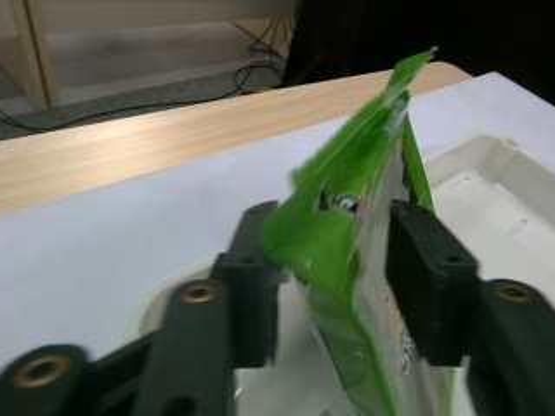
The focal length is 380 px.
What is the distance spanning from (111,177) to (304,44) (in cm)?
128.8

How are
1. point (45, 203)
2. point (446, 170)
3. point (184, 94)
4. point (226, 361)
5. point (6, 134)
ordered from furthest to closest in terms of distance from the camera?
point (184, 94), point (6, 134), point (446, 170), point (45, 203), point (226, 361)

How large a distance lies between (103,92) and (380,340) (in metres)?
1.563

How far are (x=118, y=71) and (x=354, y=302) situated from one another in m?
1.698

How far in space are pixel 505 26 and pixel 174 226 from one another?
1.243 meters

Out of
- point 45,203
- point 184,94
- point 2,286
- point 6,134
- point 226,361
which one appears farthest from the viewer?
point 184,94

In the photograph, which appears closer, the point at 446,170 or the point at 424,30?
the point at 446,170

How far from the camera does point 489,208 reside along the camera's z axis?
28.7 centimetres

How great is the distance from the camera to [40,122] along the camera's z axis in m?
1.231

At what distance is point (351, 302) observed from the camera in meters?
0.077

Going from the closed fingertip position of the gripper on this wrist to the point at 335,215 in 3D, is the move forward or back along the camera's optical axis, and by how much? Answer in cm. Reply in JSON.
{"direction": "back", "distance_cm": 2.9}

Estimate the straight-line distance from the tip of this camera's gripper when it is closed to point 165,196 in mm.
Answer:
139

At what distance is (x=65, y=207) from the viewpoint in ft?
0.668

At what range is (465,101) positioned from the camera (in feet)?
1.423

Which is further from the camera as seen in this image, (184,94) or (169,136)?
(184,94)

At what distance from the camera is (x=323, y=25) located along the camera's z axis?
133.7 cm

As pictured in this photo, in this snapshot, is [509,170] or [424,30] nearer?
[509,170]

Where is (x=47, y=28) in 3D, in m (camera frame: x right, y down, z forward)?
(-0.682, -0.534, 1.152)

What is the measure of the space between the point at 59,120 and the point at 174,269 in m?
1.299

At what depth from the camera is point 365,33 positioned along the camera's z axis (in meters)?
1.383

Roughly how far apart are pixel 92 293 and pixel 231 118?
0.199 m

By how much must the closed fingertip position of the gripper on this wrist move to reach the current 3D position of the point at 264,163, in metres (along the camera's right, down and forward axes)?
(-0.025, -0.039, 0.154)

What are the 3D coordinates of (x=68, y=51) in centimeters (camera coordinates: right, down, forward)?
(-83.5, -62.9, 154.6)

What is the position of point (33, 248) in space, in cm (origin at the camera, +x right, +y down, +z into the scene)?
(-11.4, 1.9, 18.3)

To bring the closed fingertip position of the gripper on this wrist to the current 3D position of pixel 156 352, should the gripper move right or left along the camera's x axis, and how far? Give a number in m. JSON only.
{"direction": "left", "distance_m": 0.034}

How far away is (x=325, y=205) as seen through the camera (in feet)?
0.290

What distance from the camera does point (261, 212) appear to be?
0.107 m
